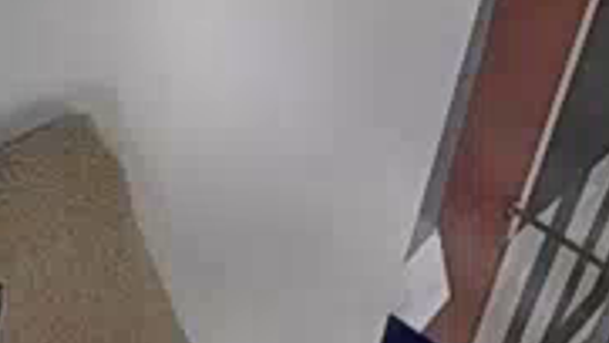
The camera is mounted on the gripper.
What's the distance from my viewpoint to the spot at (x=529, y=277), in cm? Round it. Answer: That's 474 centimetres.
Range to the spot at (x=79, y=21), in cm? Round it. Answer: It's roughly 29 centimetres from the lens.
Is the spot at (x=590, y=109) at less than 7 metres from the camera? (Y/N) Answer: Y
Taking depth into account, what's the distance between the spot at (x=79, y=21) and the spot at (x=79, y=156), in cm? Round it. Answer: The distance is about 6 centimetres.
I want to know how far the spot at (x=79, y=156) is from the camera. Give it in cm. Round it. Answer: Close to 33 centimetres.
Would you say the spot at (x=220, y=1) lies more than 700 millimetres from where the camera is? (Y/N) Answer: N
